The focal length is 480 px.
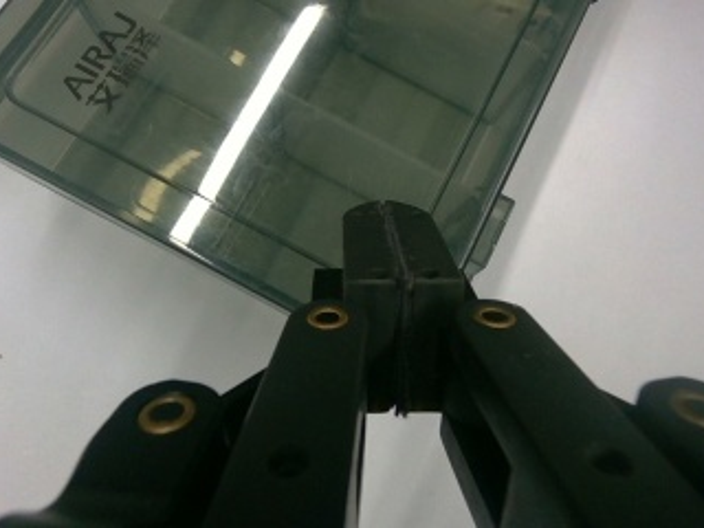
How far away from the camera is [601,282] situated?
0.172m

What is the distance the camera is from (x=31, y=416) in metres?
0.146

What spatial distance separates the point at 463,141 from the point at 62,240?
0.142 metres

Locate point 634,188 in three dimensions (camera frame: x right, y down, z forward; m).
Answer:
(0.107, -0.029, 0.180)

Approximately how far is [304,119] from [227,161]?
0.082ft

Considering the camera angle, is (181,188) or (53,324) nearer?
(181,188)

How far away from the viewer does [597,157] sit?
7.14 inches

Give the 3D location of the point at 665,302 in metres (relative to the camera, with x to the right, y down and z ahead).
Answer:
(0.114, 0.014, 0.173)

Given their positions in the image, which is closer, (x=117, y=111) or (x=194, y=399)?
(x=194, y=399)

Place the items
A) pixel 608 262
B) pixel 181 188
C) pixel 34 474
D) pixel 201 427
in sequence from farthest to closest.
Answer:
pixel 608 262, pixel 34 474, pixel 181 188, pixel 201 427

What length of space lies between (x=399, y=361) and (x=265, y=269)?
49mm

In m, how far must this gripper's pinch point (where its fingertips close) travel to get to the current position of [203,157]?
0.051

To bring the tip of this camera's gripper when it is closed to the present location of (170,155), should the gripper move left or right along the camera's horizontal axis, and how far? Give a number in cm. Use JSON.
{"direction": "left", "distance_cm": 5.1}

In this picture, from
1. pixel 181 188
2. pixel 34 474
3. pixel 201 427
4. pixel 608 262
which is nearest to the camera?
pixel 201 427

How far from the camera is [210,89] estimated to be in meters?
0.128

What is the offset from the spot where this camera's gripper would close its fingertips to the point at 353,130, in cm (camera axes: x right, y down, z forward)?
(-0.4, -3.2, 2.2)

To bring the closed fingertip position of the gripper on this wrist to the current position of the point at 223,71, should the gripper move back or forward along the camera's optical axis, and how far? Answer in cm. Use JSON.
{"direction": "forward", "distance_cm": 2.1}

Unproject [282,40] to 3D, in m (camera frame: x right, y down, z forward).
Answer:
(-0.025, -0.082, 0.175)

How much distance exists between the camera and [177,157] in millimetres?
122

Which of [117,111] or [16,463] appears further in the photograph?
[16,463]

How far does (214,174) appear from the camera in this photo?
12.4cm

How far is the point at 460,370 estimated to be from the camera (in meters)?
0.076

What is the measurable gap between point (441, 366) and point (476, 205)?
0.164ft

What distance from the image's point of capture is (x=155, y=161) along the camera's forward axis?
12.1cm

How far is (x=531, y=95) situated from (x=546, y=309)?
75 mm

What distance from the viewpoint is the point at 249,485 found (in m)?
0.049

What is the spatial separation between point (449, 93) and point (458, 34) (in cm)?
2.7
